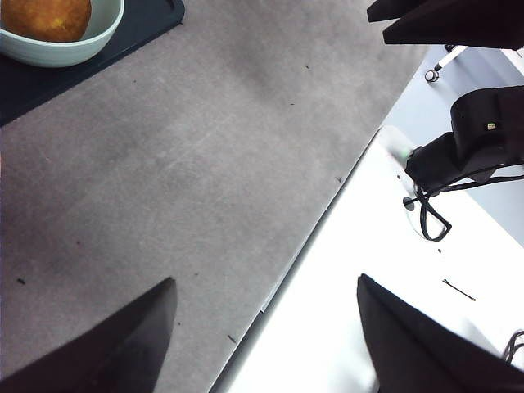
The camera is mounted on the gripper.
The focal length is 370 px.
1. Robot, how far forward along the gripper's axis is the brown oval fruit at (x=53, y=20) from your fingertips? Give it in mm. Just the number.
221
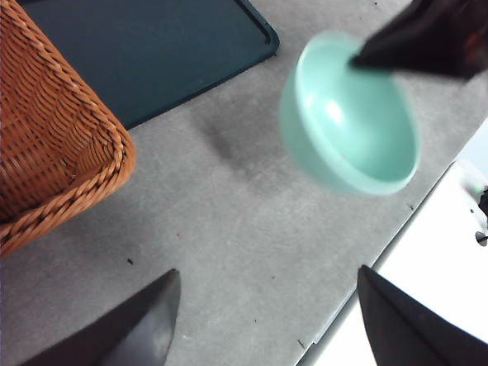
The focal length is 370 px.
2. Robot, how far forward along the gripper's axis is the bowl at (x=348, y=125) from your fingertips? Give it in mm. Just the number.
227
